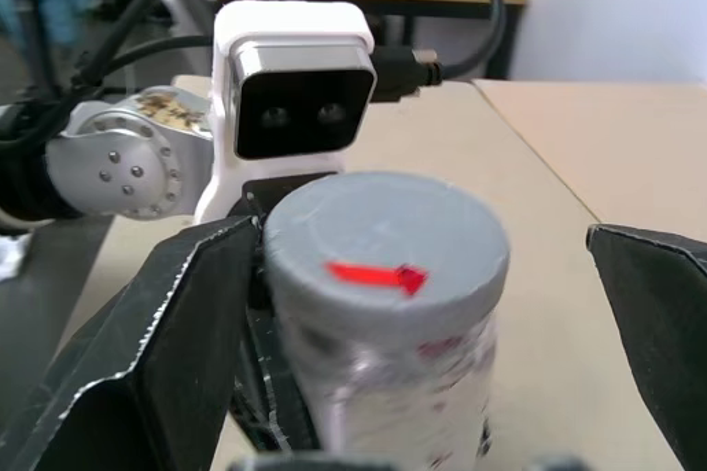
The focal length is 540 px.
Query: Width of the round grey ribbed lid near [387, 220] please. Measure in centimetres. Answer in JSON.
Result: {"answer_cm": 4.6}
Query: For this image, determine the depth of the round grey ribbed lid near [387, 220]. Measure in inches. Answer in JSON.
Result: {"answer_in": 4.4}
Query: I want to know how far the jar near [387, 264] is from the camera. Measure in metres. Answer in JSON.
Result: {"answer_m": 0.100}
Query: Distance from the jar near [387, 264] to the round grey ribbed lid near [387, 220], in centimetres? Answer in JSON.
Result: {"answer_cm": 1.4}
